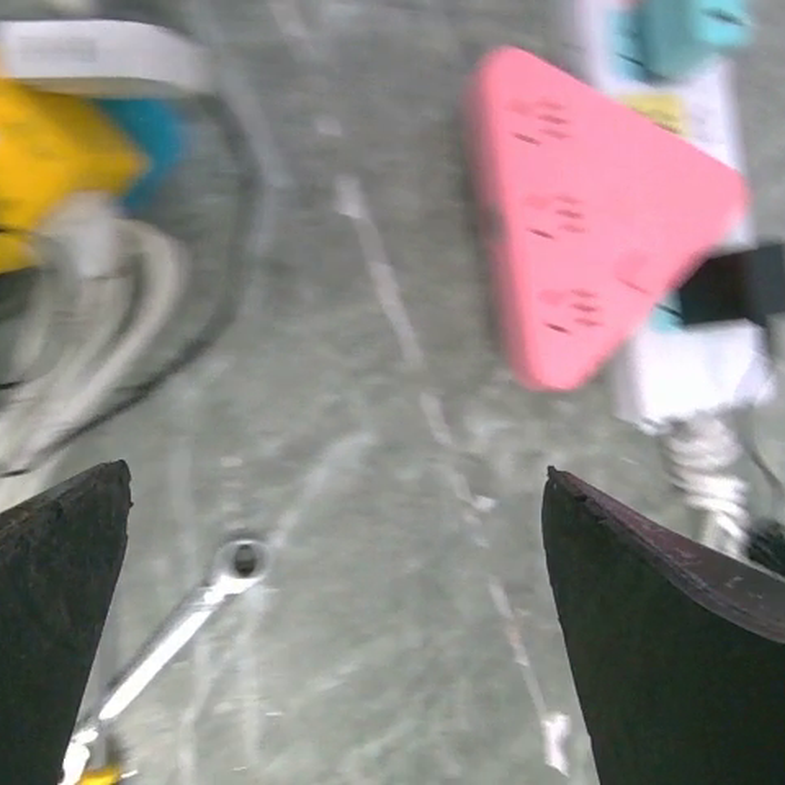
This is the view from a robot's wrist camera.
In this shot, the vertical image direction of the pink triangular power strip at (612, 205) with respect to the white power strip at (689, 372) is up.
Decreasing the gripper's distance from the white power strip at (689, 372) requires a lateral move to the right.
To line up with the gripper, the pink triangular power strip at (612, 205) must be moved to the left in this image.
